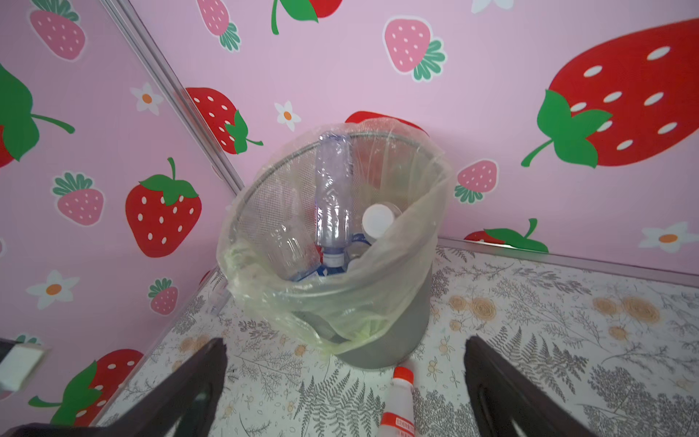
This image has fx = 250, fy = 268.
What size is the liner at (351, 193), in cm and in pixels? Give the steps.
Real span ≈ 29.1 cm
Opposite edges: (284, 332), (389, 118)
Span in the image = √((389 − 284)² + (332 − 118)²) = 238 px
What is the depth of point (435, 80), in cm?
37.1
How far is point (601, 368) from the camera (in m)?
0.340
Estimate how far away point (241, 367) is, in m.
0.472
